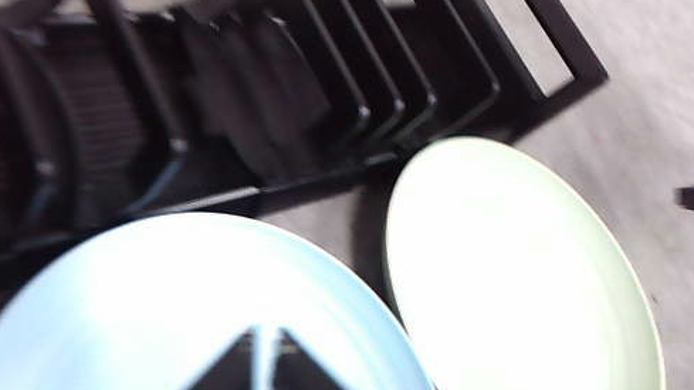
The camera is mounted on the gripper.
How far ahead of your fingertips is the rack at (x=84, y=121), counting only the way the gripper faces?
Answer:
154 mm.
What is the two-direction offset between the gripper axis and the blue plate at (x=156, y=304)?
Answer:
47 mm left, 60 mm down.
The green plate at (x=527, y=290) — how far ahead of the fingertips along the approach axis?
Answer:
240 mm.
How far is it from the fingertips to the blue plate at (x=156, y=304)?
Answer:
152 mm.
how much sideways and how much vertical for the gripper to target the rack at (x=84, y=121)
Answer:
77 mm left, 15 mm up.
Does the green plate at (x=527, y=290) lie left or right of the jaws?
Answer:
Right.
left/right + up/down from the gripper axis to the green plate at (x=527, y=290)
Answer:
159 mm right, 107 mm down.
